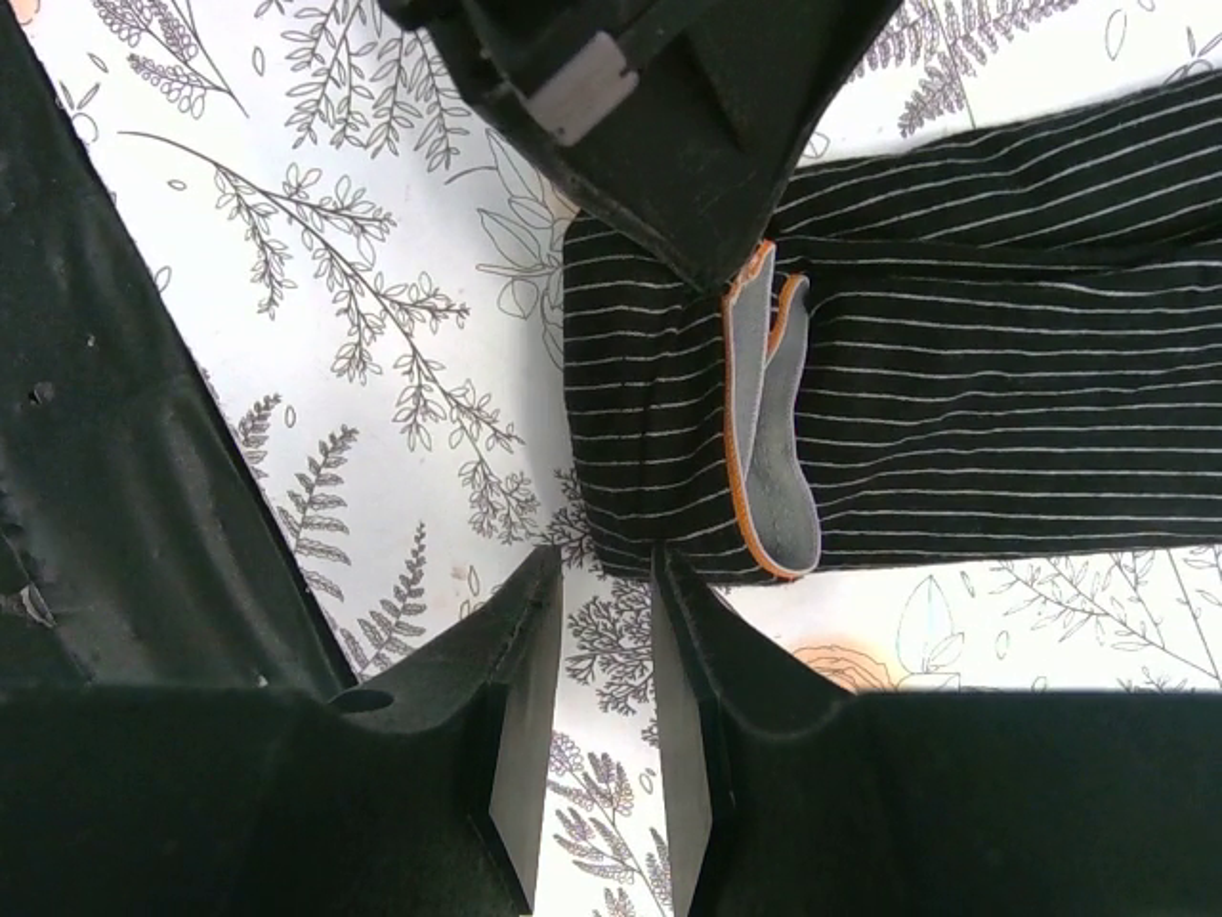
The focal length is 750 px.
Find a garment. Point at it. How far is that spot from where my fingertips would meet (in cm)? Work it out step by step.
Where the fingertips would meet: at (604, 563), depth ≈ 14.9 cm
Garment: at (1007, 396), depth ≈ 15.0 cm
Forward = object depth - fingertip depth = 15.0 - 14.9 = 0.1 cm
Right of the fingertips ≈ 8.1 cm
Down from the fingertips ≈ -3.3 cm
Total distance = √(forward² + right² + down²) = √(0.1² + 8.1² + (-3.3)²) = 8.7 cm
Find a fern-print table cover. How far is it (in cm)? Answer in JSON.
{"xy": [350, 247], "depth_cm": 17.3}
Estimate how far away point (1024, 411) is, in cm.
15.3
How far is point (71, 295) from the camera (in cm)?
17.9
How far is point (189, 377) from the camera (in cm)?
18.2
